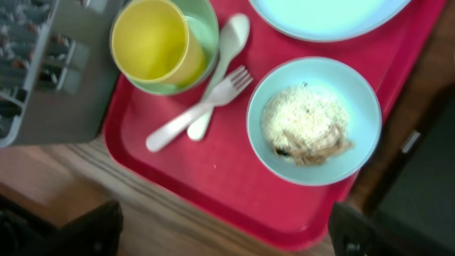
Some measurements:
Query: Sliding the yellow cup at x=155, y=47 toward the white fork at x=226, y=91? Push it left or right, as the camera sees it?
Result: right
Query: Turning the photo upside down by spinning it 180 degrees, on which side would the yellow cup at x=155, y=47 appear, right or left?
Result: right
